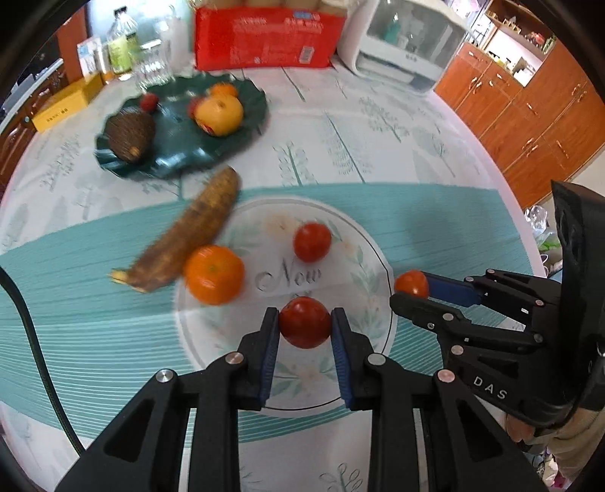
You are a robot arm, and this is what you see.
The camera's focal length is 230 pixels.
Give the depth of point (396, 224) relative to the camera.
=> 0.251 m.
How do point (410, 198) and point (245, 215) compare, which is closer to the camera?
=> Point (245, 215).
Is it point (445, 346) or point (233, 99) that's farther from the camera?
=> Point (233, 99).
Give me the depth of point (420, 299).
=> 0.138 m.
